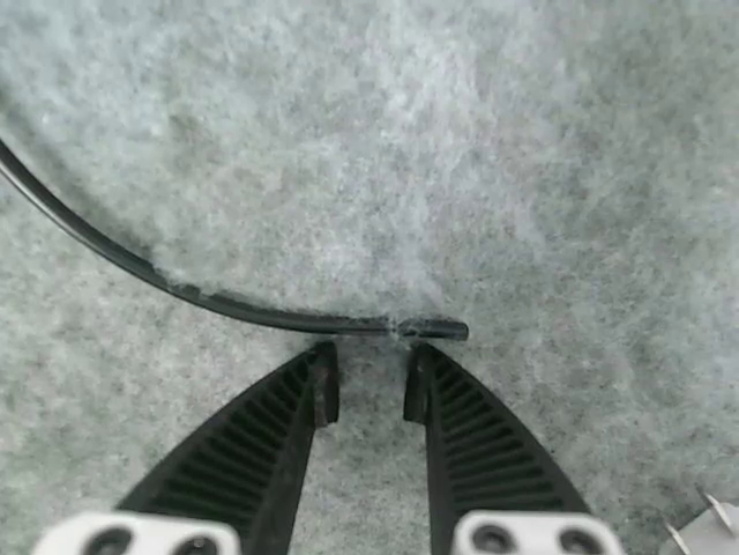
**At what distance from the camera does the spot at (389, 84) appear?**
~0.114 metres

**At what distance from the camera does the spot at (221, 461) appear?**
~0.089 metres

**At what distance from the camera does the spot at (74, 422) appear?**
~0.124 metres

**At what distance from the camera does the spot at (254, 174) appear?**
~0.117 metres

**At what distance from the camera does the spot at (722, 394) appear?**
~0.138 metres

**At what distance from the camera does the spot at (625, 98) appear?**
~0.117 metres

